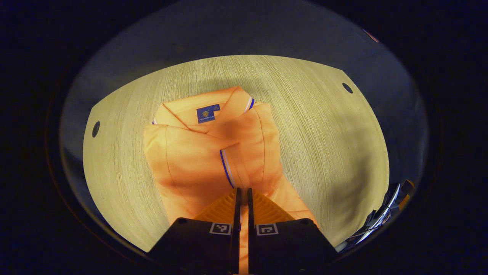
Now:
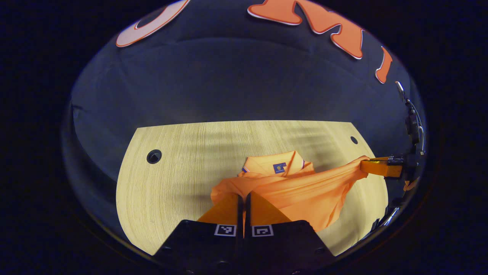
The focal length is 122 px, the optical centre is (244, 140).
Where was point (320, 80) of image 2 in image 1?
out of view
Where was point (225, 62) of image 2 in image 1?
out of view
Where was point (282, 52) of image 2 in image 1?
out of view
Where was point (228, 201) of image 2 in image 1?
on the gripper
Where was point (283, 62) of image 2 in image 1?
out of view
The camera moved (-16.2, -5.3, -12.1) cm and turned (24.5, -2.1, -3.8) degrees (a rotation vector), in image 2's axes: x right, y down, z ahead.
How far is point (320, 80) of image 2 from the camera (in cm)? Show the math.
Same point in image 1: out of view, so can't triangulate
Estimated depth ≈ 28.1 cm
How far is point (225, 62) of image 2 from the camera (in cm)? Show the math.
Same point in image 1: out of view, so can't triangulate
Estimated depth ≈ 24.4 cm
